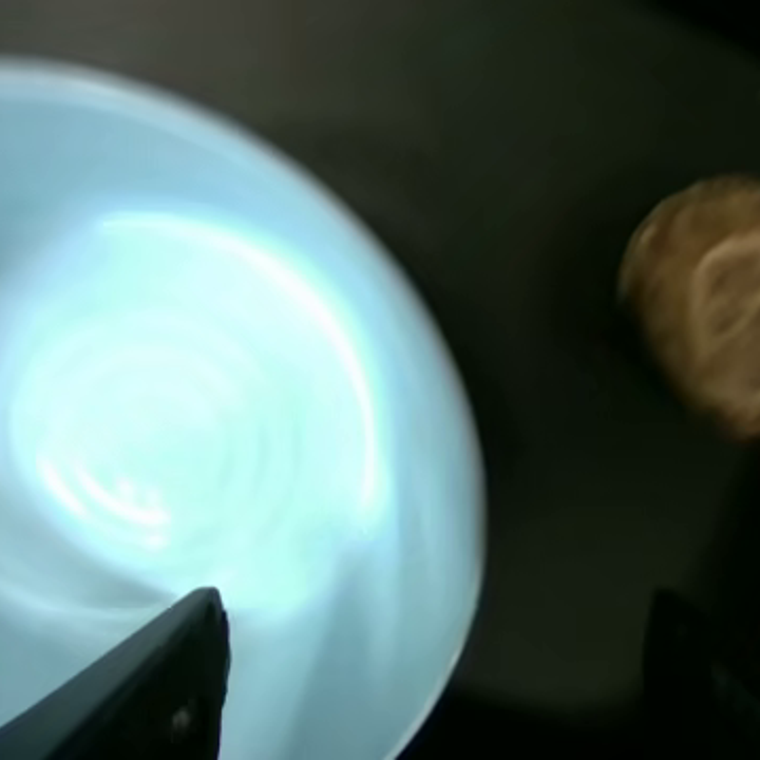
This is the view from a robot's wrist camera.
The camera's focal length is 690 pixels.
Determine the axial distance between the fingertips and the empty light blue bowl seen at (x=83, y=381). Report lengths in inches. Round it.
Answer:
2
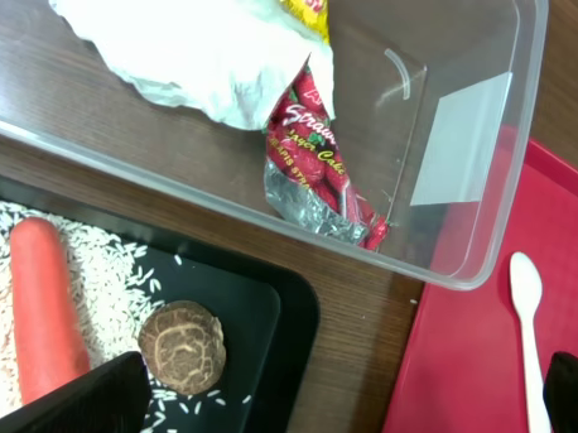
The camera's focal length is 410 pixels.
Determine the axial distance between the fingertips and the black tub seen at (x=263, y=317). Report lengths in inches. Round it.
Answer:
5
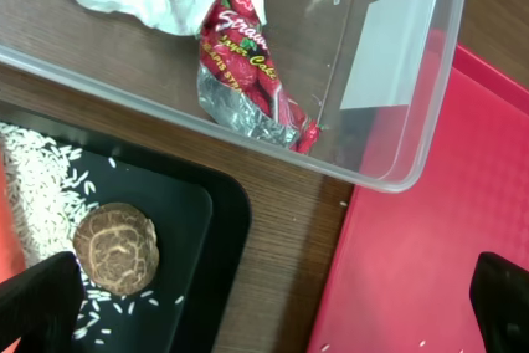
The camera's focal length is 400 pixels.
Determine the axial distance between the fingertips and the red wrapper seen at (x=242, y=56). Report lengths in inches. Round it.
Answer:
5
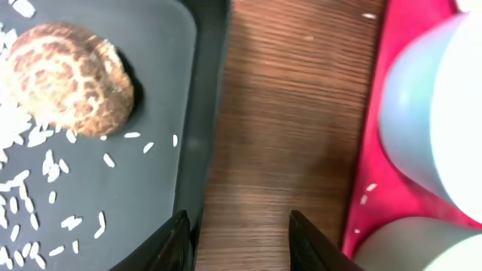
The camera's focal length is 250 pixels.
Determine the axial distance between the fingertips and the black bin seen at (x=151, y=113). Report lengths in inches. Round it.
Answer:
2
